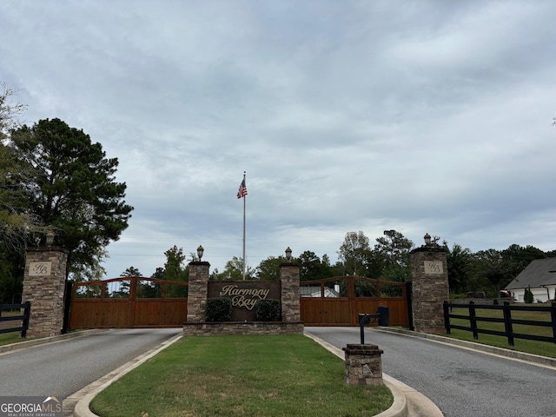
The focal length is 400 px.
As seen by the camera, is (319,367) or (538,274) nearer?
(319,367)

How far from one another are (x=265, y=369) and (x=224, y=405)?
2533 millimetres

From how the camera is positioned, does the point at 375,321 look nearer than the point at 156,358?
No

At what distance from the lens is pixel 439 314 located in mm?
15648

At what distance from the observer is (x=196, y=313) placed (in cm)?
1722

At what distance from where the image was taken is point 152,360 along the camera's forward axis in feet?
29.5

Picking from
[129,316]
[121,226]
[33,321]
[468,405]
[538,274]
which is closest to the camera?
[468,405]

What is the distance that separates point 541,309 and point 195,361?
788 centimetres

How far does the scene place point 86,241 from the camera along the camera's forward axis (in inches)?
1003

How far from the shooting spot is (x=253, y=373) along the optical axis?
22.9 feet

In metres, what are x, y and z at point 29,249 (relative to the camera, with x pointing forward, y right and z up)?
(16.31, -10.09, -1.68)

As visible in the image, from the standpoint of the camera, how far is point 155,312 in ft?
64.1

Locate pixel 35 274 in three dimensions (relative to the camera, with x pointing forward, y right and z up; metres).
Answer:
(15.99, -9.68, -2.65)

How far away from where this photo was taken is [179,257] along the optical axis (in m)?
45.6

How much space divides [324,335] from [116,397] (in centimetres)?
1155

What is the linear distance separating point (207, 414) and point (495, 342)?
401 inches

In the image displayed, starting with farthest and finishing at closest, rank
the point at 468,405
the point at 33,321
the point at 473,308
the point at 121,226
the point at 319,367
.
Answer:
the point at 121,226, the point at 33,321, the point at 473,308, the point at 319,367, the point at 468,405

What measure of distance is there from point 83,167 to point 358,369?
2492cm

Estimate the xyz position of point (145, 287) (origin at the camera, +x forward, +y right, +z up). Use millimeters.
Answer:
(54094, -17868, -10604)

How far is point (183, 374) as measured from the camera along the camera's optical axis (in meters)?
6.89

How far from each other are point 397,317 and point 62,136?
23.3m

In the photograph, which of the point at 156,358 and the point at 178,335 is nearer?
the point at 156,358

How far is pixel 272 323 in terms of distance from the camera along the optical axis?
1639 cm
